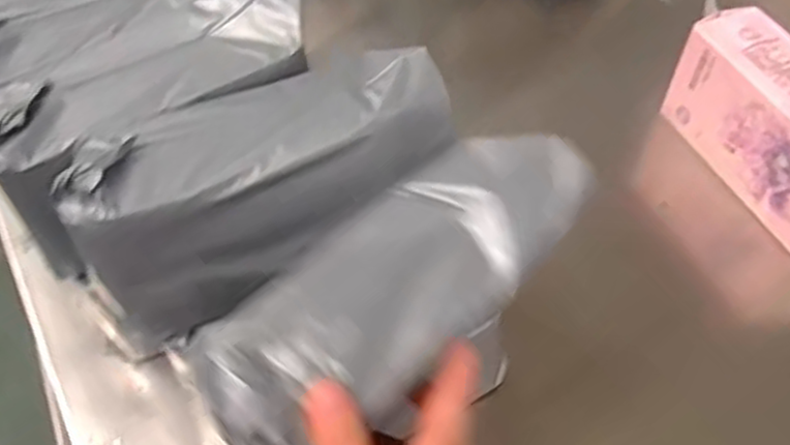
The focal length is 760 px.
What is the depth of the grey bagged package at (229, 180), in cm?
56.4
